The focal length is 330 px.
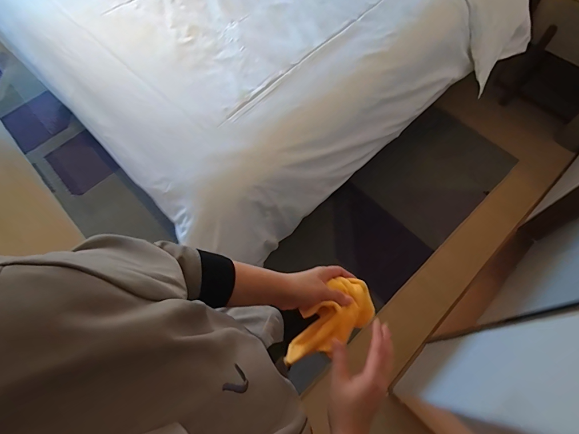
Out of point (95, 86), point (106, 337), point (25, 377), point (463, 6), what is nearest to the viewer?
point (25, 377)

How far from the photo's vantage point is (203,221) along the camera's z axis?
2.995ft

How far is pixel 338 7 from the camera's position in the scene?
1.110 m

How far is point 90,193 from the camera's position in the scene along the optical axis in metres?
1.682

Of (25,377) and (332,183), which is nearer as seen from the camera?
(25,377)

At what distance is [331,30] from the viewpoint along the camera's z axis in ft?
3.511

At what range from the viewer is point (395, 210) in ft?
5.272

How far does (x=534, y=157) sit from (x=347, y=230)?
93.5cm

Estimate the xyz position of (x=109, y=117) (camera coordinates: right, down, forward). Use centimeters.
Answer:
(-60.6, -33.7, 114.3)

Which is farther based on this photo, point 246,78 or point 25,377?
point 246,78

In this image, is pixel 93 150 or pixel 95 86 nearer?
pixel 95 86

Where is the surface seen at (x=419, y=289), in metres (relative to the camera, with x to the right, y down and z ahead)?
(0.562, 0.313, 1.423)

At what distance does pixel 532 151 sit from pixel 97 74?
1826 millimetres

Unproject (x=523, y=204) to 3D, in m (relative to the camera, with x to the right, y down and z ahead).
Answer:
(1.069, -0.059, 1.493)

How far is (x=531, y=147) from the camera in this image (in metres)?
1.528

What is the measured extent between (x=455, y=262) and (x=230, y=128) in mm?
1152

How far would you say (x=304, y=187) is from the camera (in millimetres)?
1053

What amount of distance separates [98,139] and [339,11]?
0.910m

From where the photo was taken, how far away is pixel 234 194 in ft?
2.954

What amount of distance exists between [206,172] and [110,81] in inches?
21.21

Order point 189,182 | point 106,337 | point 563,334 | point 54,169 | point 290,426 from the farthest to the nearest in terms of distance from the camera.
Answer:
point 54,169 → point 189,182 → point 563,334 → point 290,426 → point 106,337

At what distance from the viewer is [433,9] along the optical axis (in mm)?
1039

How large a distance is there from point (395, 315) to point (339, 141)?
2.508 feet
